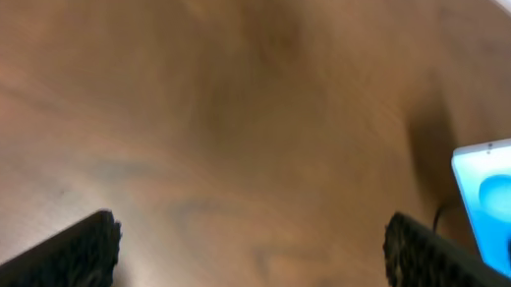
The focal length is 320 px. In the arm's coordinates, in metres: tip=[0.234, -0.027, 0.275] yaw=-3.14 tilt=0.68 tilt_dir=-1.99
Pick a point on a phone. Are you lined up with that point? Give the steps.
Phone: at (504, 185)
Where the gripper would land if lowered vertically: (174, 182)
Gap right in the picture ≈ 0.296 m
Gap up in the picture ≈ 0.004 m
Picture right, in the arm's axes = (cos(yaw), sin(yaw)) = (cos(-3.14), sin(-3.14)) = (-1.000, -0.002)
Picture up, in the arm's axes = (-sin(yaw), cos(yaw)) = (0.002, -1.000)
Move = gap right · picture right + gap up · picture up = 0.296 · (-1.000, -0.002) + 0.004 · (0.002, -1.000) = (-0.296, -0.005) m
New position = tip + move = (0.234, -0.027) + (-0.296, -0.005) = (-0.062, -0.032) m
Distance to move = √((-0.296)² + (-0.005)²) = 0.296 m
Lined up (within 0.02 m)? 0.296 ≥ 0.02, so no
